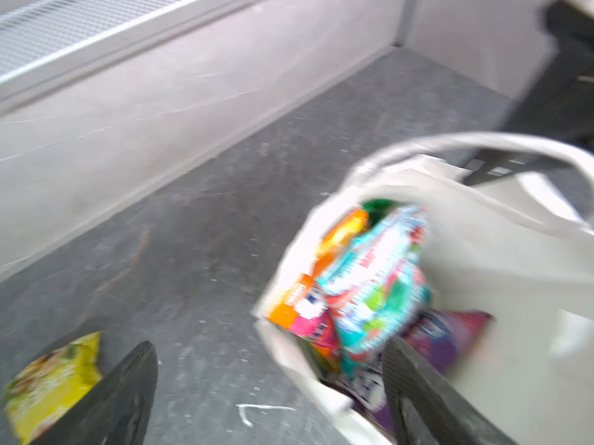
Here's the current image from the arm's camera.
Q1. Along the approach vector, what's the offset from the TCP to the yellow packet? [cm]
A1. approx. 13.3 cm

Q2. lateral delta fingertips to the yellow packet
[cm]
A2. left by 25.3 cm

